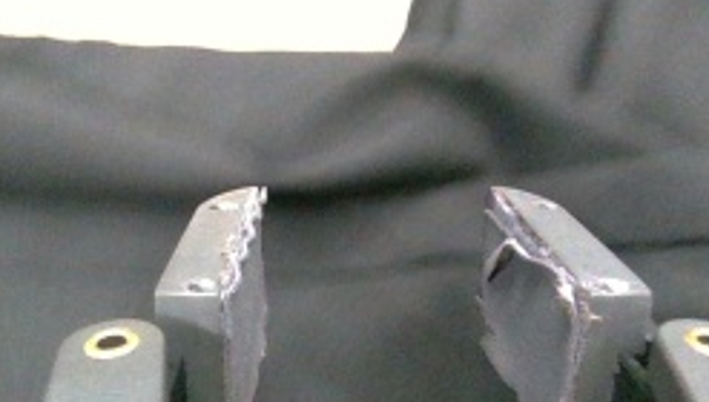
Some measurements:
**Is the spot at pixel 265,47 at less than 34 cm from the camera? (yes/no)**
yes

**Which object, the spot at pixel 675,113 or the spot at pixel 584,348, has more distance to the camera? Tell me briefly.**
That would be the spot at pixel 675,113.

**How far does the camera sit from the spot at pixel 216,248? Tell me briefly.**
About 8.4 cm from the camera.

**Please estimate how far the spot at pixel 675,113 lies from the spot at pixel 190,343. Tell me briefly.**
roughly 13.0 cm

